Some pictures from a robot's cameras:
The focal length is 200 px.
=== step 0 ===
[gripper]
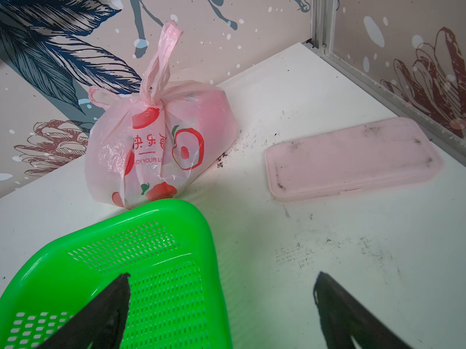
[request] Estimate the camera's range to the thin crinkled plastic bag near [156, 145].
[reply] Approx. 28.4cm
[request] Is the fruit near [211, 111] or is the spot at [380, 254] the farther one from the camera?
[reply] The fruit near [211, 111]
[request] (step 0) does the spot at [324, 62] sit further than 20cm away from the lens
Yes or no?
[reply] Yes
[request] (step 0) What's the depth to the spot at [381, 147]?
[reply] Approx. 26.8cm
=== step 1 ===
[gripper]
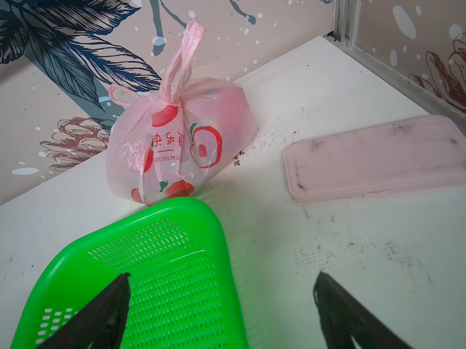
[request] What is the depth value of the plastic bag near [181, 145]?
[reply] Approx. 29.4cm
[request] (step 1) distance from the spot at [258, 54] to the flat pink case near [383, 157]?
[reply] Approx. 37.3cm
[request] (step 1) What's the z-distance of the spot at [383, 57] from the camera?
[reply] Approx. 42.4cm
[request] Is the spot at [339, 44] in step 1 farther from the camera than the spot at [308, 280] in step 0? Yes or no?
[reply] Yes
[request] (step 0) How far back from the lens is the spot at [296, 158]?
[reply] Approx. 29.5cm
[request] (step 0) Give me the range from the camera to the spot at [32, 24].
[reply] Approx. 34.3cm
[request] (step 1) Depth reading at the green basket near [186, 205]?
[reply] Approx. 23.4cm
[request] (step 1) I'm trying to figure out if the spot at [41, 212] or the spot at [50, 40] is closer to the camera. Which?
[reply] The spot at [50, 40]
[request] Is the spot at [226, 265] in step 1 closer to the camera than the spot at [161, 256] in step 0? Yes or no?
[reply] Yes
